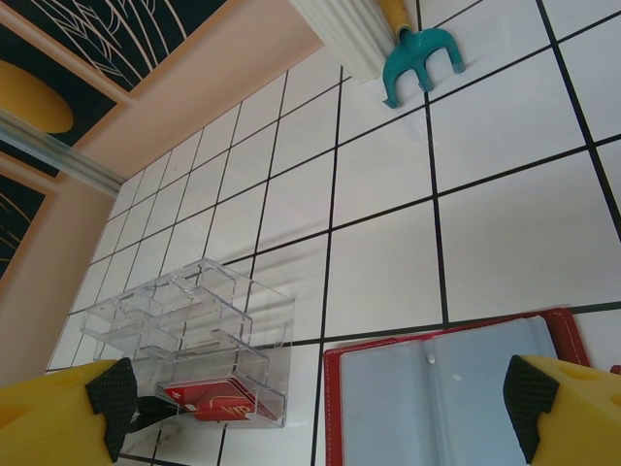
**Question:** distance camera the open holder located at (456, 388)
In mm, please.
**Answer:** 215 millimetres

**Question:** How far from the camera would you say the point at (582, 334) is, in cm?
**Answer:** 19.5 centimetres

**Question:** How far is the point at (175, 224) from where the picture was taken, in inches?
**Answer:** 22.6 inches

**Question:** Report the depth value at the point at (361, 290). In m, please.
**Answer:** 0.298 metres

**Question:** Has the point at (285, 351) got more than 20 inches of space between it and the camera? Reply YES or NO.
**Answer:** NO

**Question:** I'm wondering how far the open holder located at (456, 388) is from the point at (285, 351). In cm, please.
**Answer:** 14.7 centimetres

